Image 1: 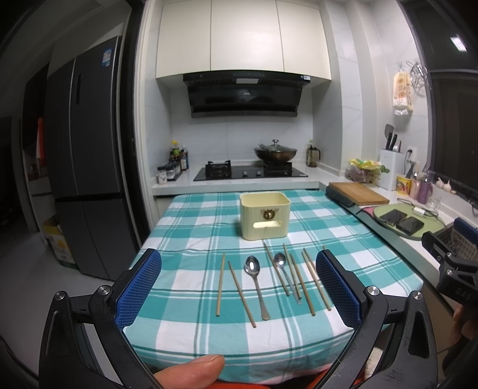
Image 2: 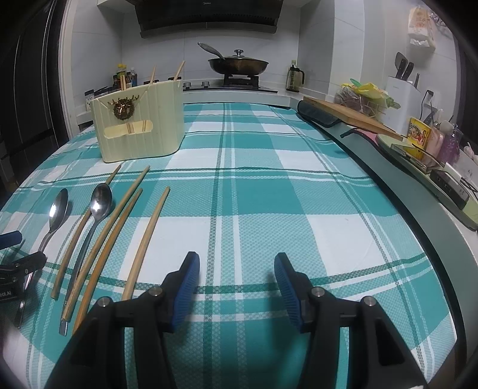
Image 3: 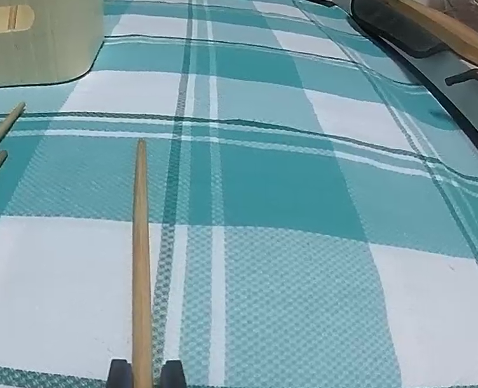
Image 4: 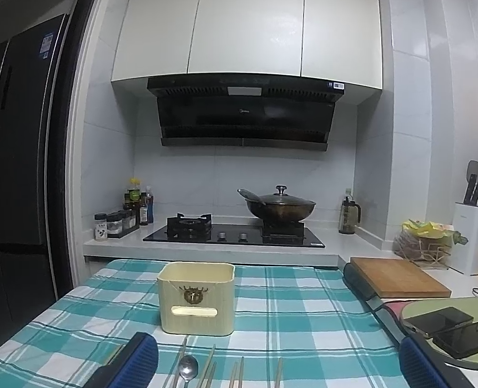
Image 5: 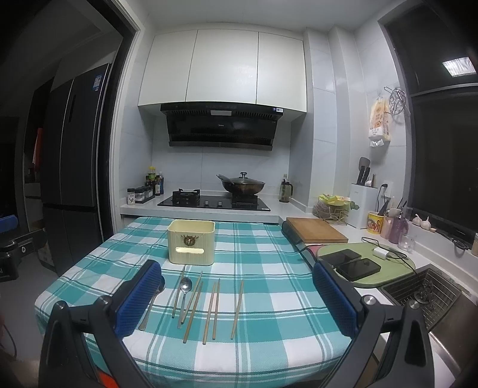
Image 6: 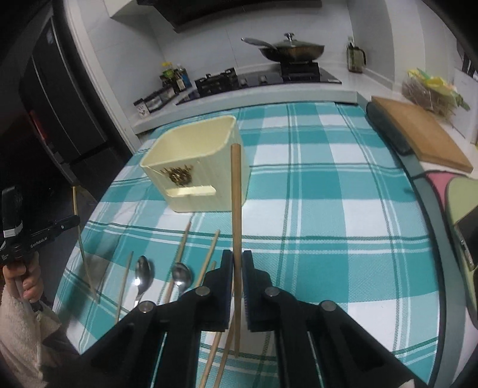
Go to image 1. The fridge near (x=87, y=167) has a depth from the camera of 90 cm.
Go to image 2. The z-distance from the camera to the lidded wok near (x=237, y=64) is 69 cm.
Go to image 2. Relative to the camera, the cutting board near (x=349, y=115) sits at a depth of 34 cm.
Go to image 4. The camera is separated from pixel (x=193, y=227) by 131 cm.
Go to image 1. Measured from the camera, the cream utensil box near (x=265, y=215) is 58 cm away.
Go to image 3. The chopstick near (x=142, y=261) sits 15 cm from the camera.
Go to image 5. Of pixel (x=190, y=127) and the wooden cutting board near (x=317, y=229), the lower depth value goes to the wooden cutting board near (x=317, y=229).
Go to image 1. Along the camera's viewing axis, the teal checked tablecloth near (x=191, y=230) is 67 cm out.
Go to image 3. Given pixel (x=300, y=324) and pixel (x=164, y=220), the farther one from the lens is pixel (x=164, y=220).
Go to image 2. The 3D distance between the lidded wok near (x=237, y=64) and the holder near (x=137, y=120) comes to 73 cm.
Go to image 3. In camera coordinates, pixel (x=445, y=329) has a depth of 16 cm.
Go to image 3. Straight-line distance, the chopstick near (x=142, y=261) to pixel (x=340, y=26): 53 cm.
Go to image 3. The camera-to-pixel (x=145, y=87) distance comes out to 28 cm.
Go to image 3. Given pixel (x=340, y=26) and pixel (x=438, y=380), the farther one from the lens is pixel (x=340, y=26).
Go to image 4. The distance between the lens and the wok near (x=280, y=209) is 122 cm.
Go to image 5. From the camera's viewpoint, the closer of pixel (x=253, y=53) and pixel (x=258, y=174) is pixel (x=253, y=53).
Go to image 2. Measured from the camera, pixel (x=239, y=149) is 31 cm away.
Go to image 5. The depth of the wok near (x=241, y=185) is 123 cm.
